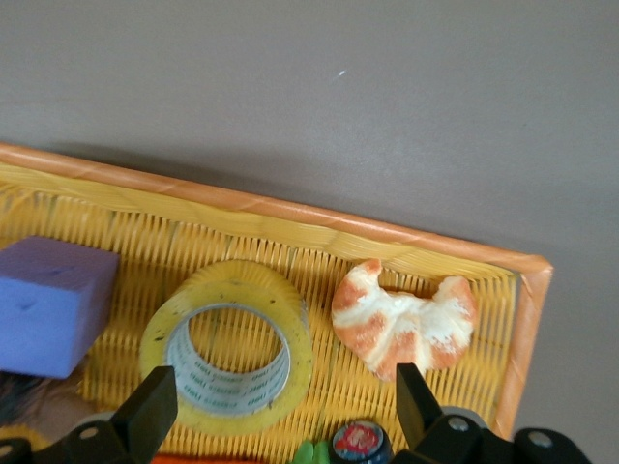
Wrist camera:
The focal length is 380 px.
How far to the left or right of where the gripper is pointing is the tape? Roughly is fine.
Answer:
Left: 5 cm
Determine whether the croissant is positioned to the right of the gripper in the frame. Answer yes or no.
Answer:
Yes
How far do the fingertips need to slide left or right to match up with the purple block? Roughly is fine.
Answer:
Left: 14 cm
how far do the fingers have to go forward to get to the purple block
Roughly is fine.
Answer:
5 cm
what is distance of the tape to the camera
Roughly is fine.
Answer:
29 cm
